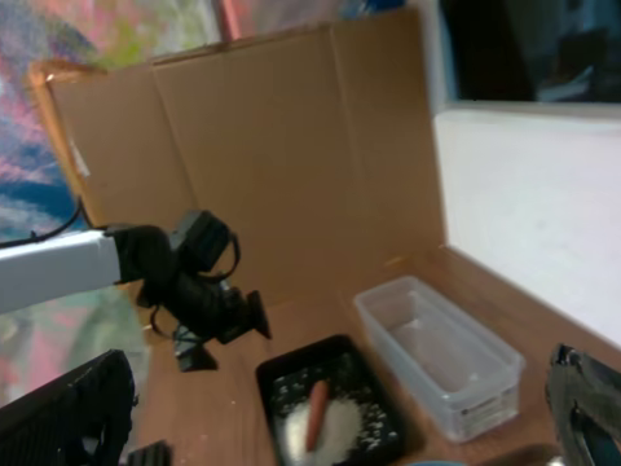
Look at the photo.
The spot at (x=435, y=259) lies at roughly 108.4 centimeters from the camera.
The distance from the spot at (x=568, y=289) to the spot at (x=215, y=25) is 86.0 centimeters.
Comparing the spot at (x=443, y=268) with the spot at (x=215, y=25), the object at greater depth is the spot at (x=443, y=268).
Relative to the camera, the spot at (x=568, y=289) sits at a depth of 73.6 centimeters.
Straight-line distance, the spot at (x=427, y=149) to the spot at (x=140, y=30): 69.3 centimeters.
